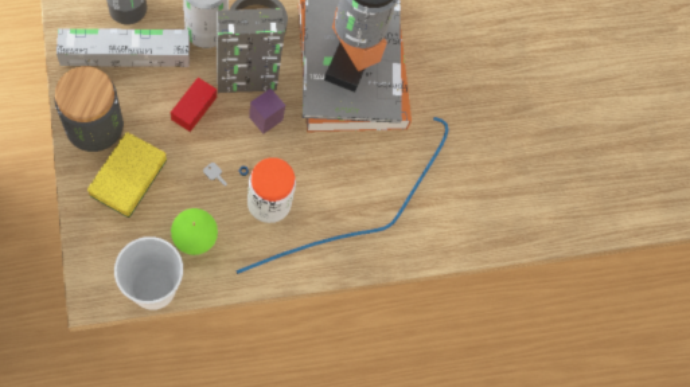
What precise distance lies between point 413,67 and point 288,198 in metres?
0.329

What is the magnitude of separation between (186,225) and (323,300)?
768 millimetres

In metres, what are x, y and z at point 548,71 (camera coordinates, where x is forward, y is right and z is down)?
(1.448, 0.311, -0.188)

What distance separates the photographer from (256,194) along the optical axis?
1.226 m

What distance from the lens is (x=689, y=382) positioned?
2.000m

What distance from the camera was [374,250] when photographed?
4.307ft

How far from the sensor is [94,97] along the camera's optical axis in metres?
1.211

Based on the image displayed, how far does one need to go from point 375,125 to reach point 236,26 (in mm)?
275

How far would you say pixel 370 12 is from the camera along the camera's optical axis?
46.76 inches

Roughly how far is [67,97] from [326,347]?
2.981 feet

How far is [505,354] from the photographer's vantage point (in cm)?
196.8

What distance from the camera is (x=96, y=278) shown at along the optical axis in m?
1.245

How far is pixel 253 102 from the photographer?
1.308 meters

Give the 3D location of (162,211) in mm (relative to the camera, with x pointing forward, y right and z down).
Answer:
(1290, -261, 26)

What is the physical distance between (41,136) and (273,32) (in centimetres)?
98.0

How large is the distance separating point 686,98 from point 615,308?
0.695m

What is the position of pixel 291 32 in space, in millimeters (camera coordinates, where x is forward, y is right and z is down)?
(1415, -83, -249)

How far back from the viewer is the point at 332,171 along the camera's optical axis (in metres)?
1.346
